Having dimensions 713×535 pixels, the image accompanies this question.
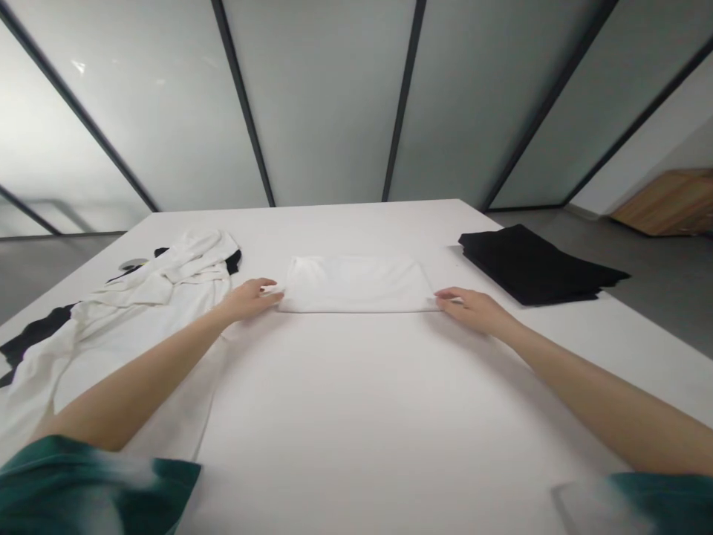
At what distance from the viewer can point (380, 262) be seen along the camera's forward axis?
1.849ft

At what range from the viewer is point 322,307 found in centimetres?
45.2

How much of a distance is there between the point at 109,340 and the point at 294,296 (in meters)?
0.332

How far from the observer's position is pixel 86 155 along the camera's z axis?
1.396 meters

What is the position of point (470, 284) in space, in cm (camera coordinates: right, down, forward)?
(24.8, 4.9, 54.5)

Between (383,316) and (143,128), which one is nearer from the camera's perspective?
(383,316)

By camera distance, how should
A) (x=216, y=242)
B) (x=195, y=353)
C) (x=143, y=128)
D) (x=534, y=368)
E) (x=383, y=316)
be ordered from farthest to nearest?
(x=143, y=128), (x=216, y=242), (x=383, y=316), (x=534, y=368), (x=195, y=353)

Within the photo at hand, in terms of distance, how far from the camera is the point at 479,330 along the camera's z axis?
39.0 centimetres

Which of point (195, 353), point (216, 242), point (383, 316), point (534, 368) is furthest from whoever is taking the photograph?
point (216, 242)

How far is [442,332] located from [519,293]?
0.702ft

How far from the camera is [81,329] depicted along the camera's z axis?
1.146 feet

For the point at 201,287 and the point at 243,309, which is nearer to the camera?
the point at 243,309

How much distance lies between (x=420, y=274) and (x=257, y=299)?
358 mm

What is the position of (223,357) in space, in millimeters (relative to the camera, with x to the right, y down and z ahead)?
(-216, 194, 348)

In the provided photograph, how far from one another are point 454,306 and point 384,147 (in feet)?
6.180

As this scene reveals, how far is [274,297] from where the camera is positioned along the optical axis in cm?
38.8

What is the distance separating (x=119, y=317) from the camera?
382mm

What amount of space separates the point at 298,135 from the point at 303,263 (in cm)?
160.4

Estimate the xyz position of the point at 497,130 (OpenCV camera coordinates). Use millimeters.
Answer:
(983, -1287, 1774)

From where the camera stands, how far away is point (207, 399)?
0.299 metres

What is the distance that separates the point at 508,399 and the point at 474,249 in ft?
1.376

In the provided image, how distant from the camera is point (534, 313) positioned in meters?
0.504

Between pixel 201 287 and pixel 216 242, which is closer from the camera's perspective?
pixel 201 287
